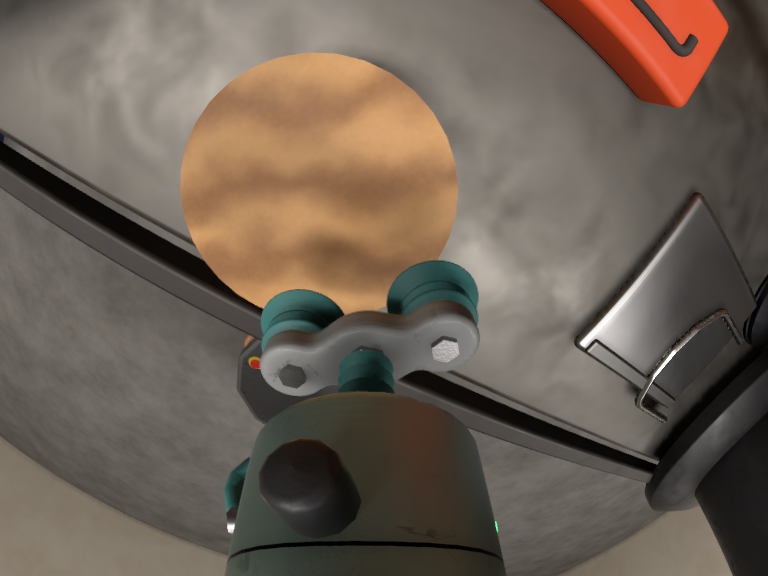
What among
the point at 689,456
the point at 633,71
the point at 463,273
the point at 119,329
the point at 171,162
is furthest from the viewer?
the point at 119,329

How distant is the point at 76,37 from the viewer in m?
0.16

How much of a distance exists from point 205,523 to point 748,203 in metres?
3.23

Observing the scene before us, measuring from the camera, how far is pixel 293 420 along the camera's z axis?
0.210 ft

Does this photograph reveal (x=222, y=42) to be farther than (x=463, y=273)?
Yes

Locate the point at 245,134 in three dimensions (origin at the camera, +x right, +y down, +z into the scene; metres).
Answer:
(-0.059, -0.066, 0.144)

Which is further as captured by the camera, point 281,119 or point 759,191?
point 759,191

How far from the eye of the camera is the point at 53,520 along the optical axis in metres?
1.81

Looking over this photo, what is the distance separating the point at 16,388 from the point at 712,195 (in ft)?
10.16

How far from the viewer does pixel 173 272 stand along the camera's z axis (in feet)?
0.76

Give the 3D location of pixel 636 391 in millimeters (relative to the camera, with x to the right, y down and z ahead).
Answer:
(294, 120, 355)

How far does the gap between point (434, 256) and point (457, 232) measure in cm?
8.7

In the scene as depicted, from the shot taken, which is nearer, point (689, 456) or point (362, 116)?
point (362, 116)

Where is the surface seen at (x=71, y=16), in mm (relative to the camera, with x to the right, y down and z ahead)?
(-231, -201, 153)

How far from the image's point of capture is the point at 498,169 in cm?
23.3

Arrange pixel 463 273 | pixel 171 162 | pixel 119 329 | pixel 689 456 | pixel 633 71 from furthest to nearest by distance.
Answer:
pixel 119 329, pixel 689 456, pixel 171 162, pixel 633 71, pixel 463 273

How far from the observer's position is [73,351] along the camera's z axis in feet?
4.47

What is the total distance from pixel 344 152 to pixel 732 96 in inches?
13.20

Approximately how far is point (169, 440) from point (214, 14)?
208.1cm

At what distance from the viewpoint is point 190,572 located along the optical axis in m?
2.28

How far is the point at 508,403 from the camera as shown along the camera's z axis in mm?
1538

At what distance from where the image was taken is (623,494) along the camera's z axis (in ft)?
7.34

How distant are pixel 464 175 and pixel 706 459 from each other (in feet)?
1.70
